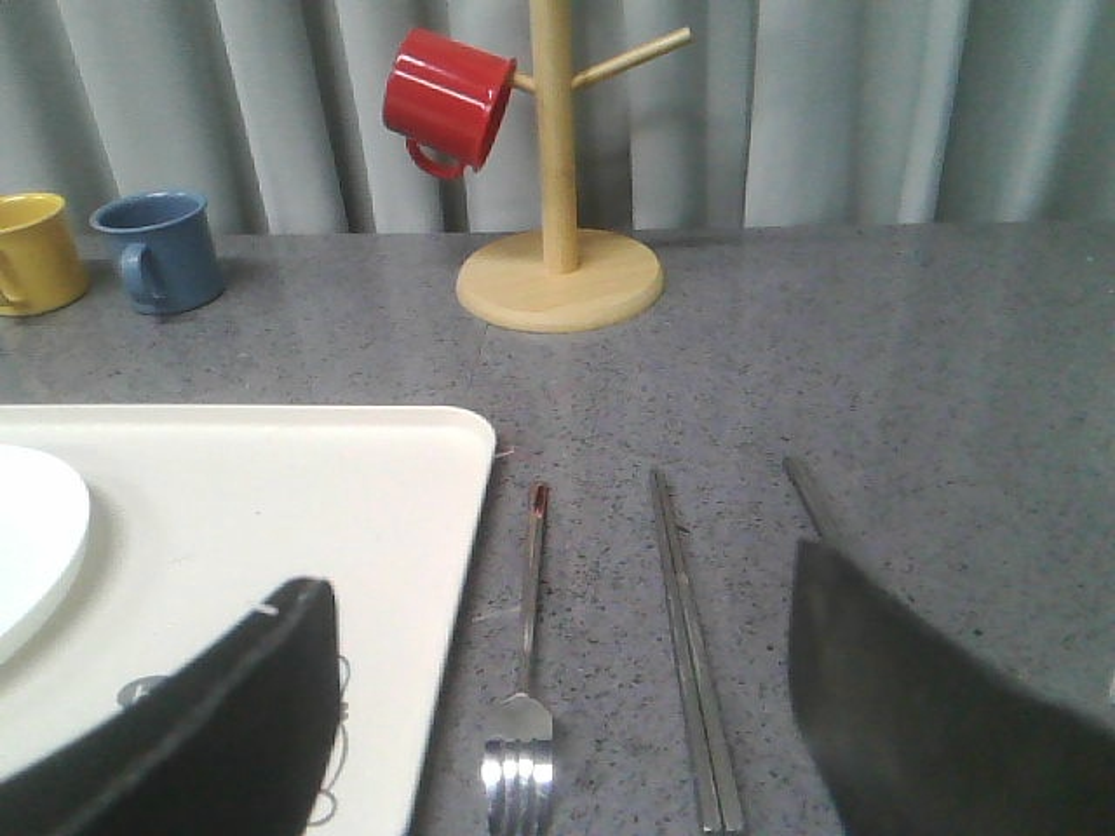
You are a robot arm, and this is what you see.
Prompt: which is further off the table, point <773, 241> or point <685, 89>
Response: point <685, 89>

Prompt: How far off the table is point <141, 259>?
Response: 4.6 cm

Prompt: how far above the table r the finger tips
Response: 18.3 cm

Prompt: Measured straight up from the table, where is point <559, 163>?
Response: 8.5 cm

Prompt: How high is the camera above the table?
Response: 27.5 cm

